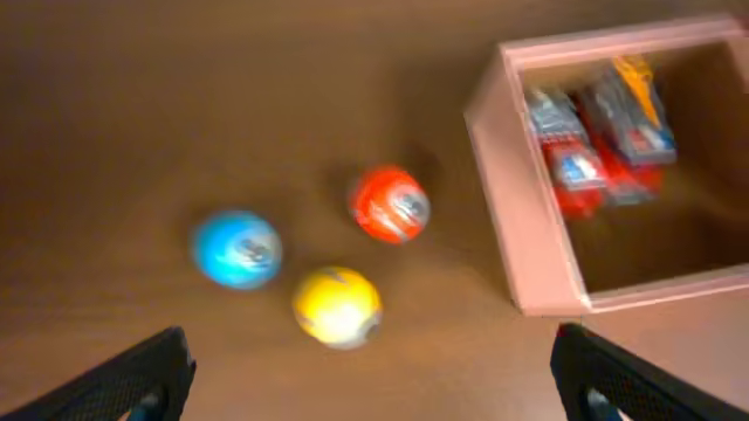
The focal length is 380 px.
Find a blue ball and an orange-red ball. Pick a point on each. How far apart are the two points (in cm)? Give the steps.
Blue ball: pixel (235, 248), depth ≈ 28.1 cm
Orange-red ball: pixel (389, 204), depth ≈ 29.5 cm
Difference across the image ≈ 11.9 cm
Depth difference = 29.5 - 28.1 = 1.4 cm
Distance = sqrt(difference across the image^2 + depth difference^2) = sqrt(11.9^2 + 1.4^2) = 12.0 cm
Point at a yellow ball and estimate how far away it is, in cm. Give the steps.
Pixel: (336, 306)
Opposite edges: (304, 280), (371, 332)
Span in the image = sqrt((371 - 304)^2 + (332 - 280)^2) = 85 px
Real span ≈ 6.4 cm
Distance = focal length * real span / span in the image = 380 * 6.4 / 85 = 28.6 cm
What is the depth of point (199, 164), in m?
0.361
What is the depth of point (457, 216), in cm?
35.0
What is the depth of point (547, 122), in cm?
31.0
